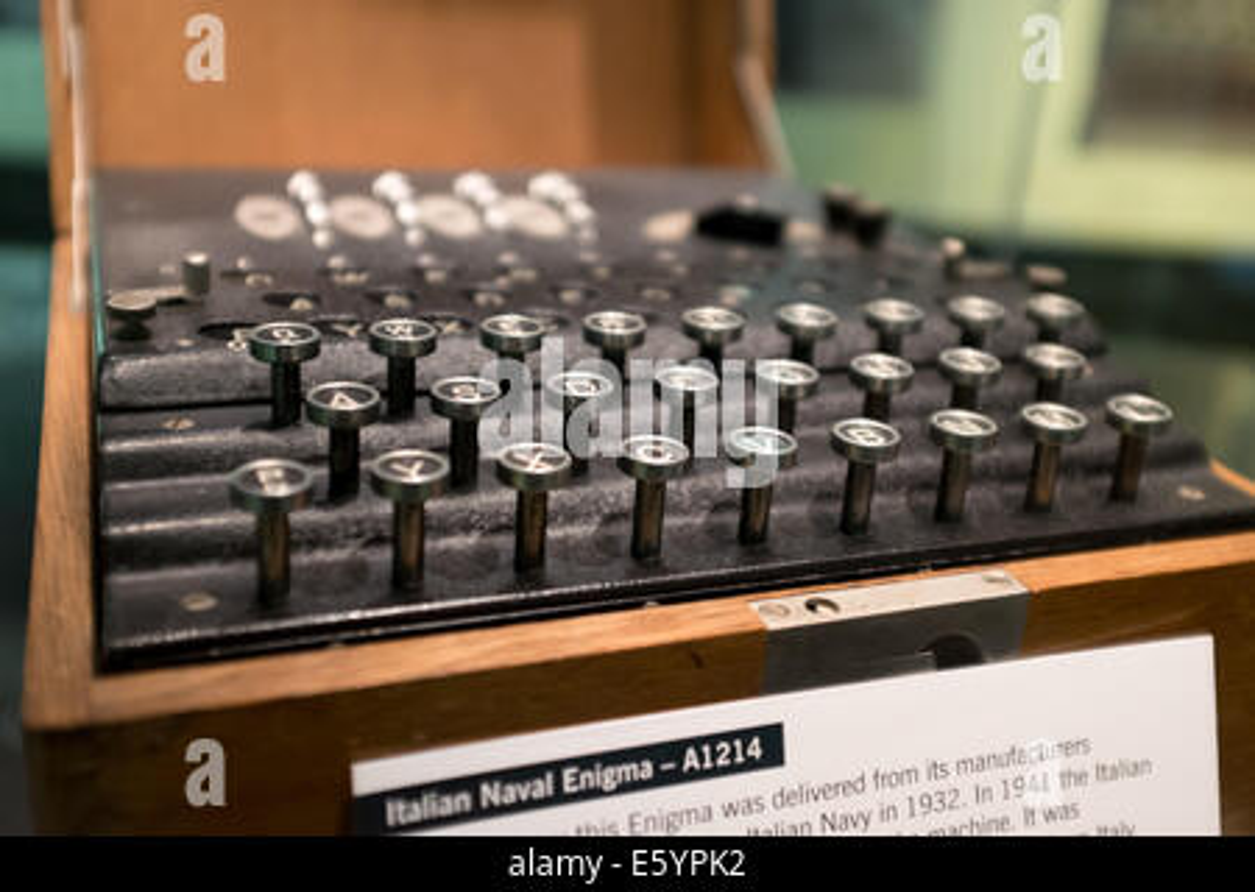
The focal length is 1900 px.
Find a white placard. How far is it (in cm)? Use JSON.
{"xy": [854, 762], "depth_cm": 33.4}
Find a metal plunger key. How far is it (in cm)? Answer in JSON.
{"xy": [271, 514], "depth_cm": 31.1}
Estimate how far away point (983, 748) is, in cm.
34.3
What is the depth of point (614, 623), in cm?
32.6
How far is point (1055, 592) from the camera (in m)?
0.353
